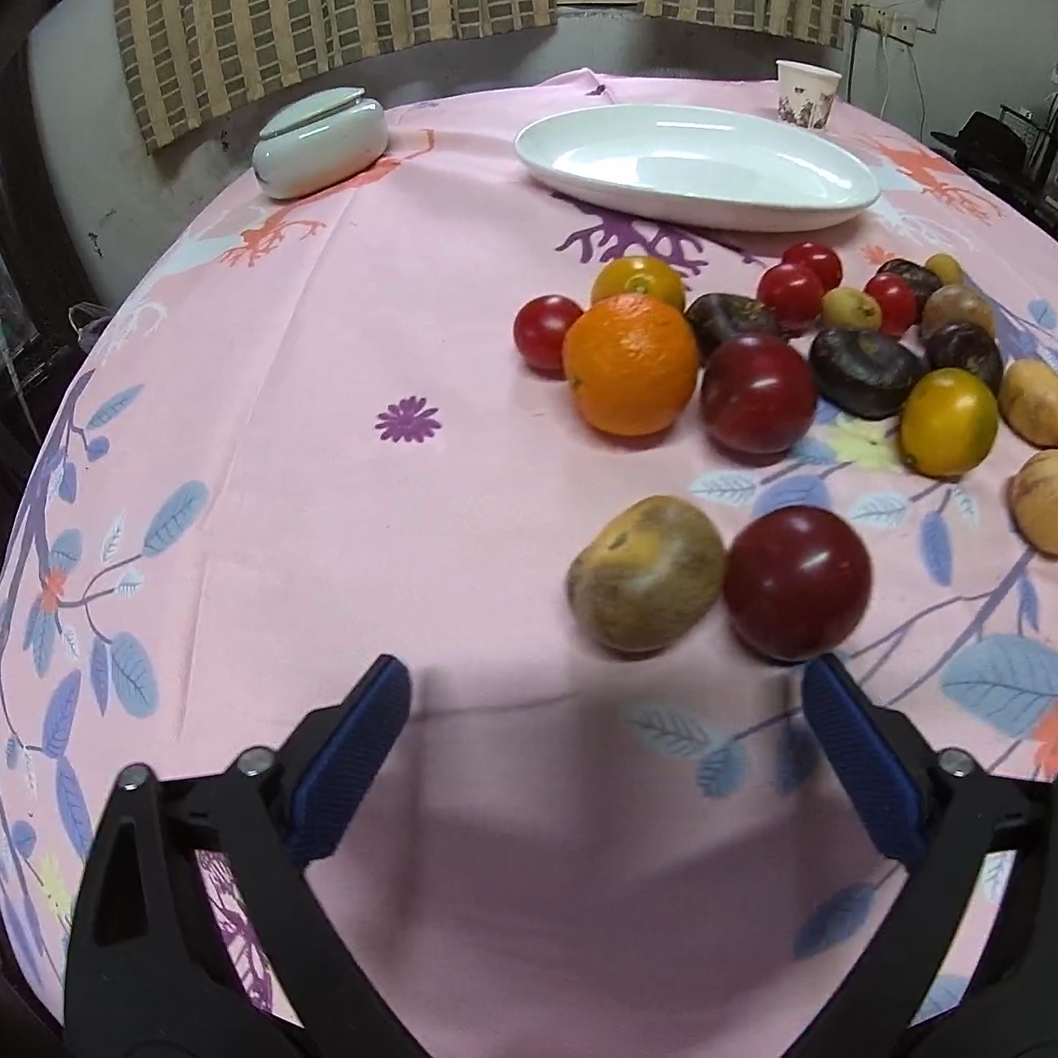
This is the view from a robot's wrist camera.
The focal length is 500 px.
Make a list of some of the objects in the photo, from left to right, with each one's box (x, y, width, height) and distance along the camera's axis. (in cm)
- white ceramic jar: [252, 87, 136, 112]; 28.5 cm
- red cherry tomato: [513, 295, 70, 78]; 17.1 cm
- white oval plate: [514, 104, 366, 128]; 29.5 cm
- orange fruit: [563, 294, 136, 143]; 14.1 cm
- brown potato: [566, 496, 159, 158]; 10.9 cm
- orange fruit: [591, 256, 94, 56]; 16.7 cm
- dark red round fruit: [700, 334, 117, 122]; 14.2 cm
- dark red round fruit: [724, 506, 148, 157]; 10.6 cm
- dark red round fruit: [757, 264, 68, 69]; 18.5 cm
- red cherry tomato: [782, 241, 61, 52]; 20.1 cm
- dark red round fruit: [864, 273, 54, 66]; 18.8 cm
- brown potato: [920, 285, 77, 55]; 17.2 cm

